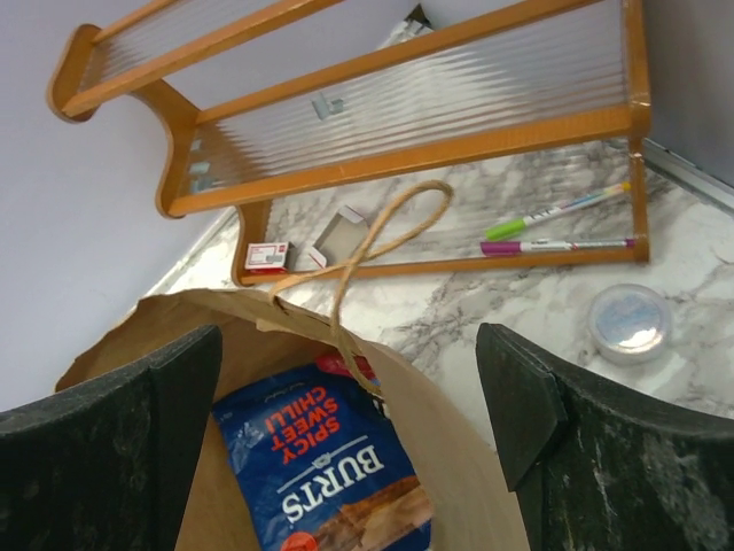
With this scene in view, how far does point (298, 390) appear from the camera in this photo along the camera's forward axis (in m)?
0.387

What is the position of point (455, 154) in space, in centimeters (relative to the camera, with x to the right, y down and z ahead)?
(6.7, -9.5, 35.0)

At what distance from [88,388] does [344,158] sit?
1.165 ft

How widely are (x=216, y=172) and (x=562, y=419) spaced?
0.493 metres

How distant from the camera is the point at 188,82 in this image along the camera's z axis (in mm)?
561

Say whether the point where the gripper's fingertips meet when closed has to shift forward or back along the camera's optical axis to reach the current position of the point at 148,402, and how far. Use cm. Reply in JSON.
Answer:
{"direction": "back", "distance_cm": 5.2}

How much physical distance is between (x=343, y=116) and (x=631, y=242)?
0.289 m

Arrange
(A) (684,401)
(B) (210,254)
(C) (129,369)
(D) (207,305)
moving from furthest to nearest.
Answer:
(B) (210,254) → (A) (684,401) → (D) (207,305) → (C) (129,369)

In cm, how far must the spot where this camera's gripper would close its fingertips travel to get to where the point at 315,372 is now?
26.1

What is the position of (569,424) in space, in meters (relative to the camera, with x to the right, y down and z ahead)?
(0.038, 0.028, 0.085)

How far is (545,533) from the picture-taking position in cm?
9.6

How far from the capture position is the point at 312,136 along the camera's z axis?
0.459 metres

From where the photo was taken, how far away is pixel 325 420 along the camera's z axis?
14.24 inches

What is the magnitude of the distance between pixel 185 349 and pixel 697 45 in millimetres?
427

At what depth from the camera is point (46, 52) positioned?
0.488 meters

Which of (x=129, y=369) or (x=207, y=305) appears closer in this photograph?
(x=129, y=369)

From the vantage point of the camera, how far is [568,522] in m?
0.085

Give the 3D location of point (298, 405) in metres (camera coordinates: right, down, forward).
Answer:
(-0.059, 0.107, 0.378)

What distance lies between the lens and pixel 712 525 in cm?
5.5

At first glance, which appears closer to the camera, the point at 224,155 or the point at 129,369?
the point at 129,369

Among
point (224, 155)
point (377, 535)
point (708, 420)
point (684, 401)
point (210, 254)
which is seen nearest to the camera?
point (708, 420)

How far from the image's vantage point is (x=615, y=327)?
0.368 metres

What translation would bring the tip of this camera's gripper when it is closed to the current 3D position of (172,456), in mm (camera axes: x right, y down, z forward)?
(-41, 25, -40)

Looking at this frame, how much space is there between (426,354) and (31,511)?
42.6 centimetres

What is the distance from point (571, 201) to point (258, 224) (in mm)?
413

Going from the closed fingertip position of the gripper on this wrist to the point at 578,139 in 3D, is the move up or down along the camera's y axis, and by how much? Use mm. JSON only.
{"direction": "up", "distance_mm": 113}

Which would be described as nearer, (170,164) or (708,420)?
(708,420)
